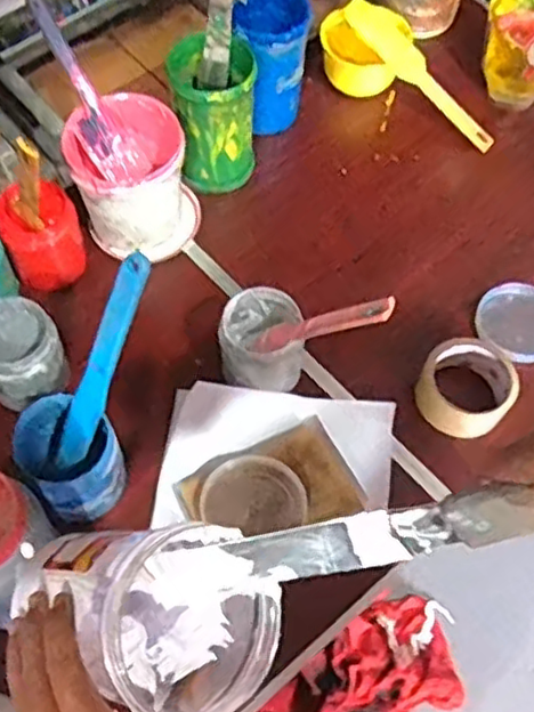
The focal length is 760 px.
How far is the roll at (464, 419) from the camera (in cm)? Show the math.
Edges: (414, 388), (520, 388)
Physical size ≈ 10.8 cm
Size in the image = 520 - 414 = 106 px
Distance = focal length · physical size / size in the image = 760 · 10.8 / 106 = 77.4 cm
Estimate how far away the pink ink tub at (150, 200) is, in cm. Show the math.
Edges: (105, 95), (164, 261)
Physical size ≈ 19.7 cm
Size in the image = √((164 - 105)² + (261 - 95)²) = 176 px
Distance = focal length · physical size / size in the image = 760 · 19.7 / 176 = 85.1 cm
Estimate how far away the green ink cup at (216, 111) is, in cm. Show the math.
Edges: (201, 31), (230, 192)
Physical size ≈ 19.0 cm
Size in the image = √((230 - 201)² + (192 - 31)²) = 164 px
Distance = focal length · physical size / size in the image = 760 · 19.0 / 164 = 88.0 cm
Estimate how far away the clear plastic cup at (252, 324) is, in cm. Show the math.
Edges: (260, 286), (260, 390)
Physical size ≈ 10.5 cm
Size in the image = 390 - 286 = 104 px
Distance = focal length · physical size / size in the image = 760 · 10.5 / 104 = 76.7 cm
